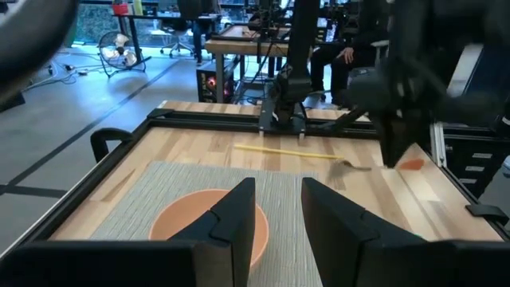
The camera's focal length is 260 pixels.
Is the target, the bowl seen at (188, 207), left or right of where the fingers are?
Left.

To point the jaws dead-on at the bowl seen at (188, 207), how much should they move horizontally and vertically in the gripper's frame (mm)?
Left: 110mm / down: 156mm.

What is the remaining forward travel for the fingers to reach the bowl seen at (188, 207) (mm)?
Around 224mm.

